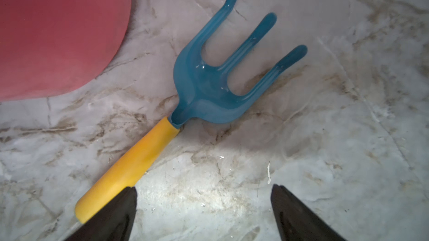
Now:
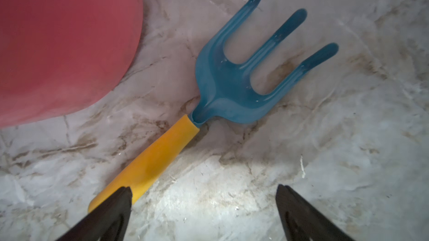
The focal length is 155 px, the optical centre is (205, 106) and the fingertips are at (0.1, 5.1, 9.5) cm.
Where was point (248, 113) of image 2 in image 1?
[224, 114]
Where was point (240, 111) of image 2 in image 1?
[217, 112]
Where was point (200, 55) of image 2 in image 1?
[180, 54]
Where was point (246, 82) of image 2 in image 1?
[223, 83]
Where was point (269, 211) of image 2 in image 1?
[233, 211]
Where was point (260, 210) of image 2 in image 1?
[225, 209]
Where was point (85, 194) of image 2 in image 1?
[61, 174]
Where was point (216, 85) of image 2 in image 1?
[195, 87]
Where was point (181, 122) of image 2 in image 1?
[162, 123]
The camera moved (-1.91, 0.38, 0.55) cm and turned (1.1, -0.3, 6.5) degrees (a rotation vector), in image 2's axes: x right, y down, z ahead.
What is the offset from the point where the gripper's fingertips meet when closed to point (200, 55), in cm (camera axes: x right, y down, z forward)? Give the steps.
Same point in image 1: (180, 54)
Lens distortion: small
With the camera's turn undone = (180, 54) rotated by (-1.1, 0.3, -6.5) degrees = (175, 60)
Disparity in x = 175 - 200 = -25 px
Pixels from centre = 175 - 205 = -30 px
Depth = (focal length × move right - pixels from centre × move ahead) / disparity = (155 × (-1.91) - (-30) × 0.55) / (-25) = (-296.05 - (-16.5)) / (-25) = -279.55 / (-25) = 11.2 cm
Right of the camera ≈ -0.3 cm
Down from the camera ≈ -3.4 cm
From the fingertips = (right, down, depth) - fingertips = (-0.3, -3.4, 11.2) - (0.1, 5.1, 9.5) = (-0.4, -8.5, 1.7) cm
Between the fingers? no
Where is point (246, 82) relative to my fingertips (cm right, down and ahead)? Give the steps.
Same point in image 1: (223, 83)
Lens distortion: small
With the camera's turn undone = (223, 83) rotated by (-1.1, 0.3, -6.5) degrees = (221, 84)
Disparity in x = 221 - 246 = -25 px
Pixels from centre = 221 - 205 = 16 px
Depth = (focal length × move right - pixels from centre × move ahead) / disparity = (155 × (-1.91) - 16 × 0.55) / (-25) = (-296.05 - 8.8) / (-25) = -304.85 / (-25) = 12.2 cm
Right of the camera = (x - centre x) × depth / focal length = (246 - 205) × 12.2 / 155 = 3.2 cm
Down from the camera = (y - centre y) × depth / focal length = (82 - 106) × 12.2 / 155 = -1.9 cm
From the fingertips = (right, down, depth) - fingertips = (3.2, -1.9, 12.2) - (0.1, 5.1, 9.5) = (3.1, -7.0, 2.7) cm
Between the fingers? no
